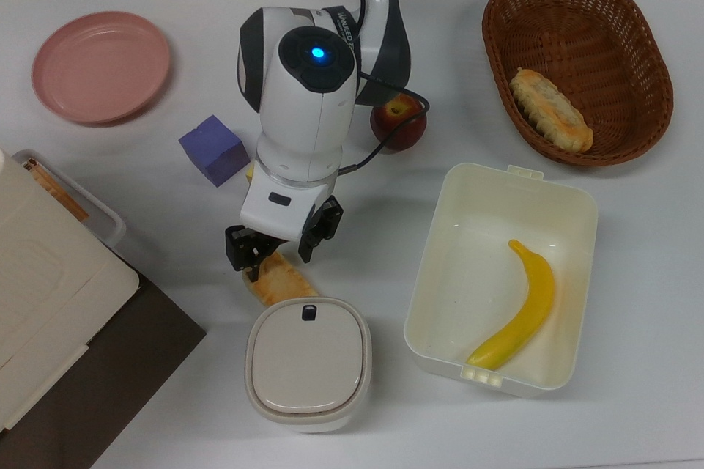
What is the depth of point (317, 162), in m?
0.64
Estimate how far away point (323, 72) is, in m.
0.58
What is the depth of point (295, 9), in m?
0.66
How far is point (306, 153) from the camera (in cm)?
62.3
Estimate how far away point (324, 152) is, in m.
0.63
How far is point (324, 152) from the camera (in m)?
0.63
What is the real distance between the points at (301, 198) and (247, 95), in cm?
11.5
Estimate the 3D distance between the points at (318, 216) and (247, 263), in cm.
11.7
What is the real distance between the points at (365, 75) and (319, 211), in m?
0.16
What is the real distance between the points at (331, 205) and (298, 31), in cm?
26.3
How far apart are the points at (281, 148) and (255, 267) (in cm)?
22.7
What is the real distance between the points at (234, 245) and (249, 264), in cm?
5.6
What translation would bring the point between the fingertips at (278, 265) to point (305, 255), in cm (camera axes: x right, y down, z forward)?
3.5, -1.3, 0.5
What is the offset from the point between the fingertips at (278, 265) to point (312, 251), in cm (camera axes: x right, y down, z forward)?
4.3, -1.7, 0.9
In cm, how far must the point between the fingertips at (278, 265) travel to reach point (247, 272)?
5.1
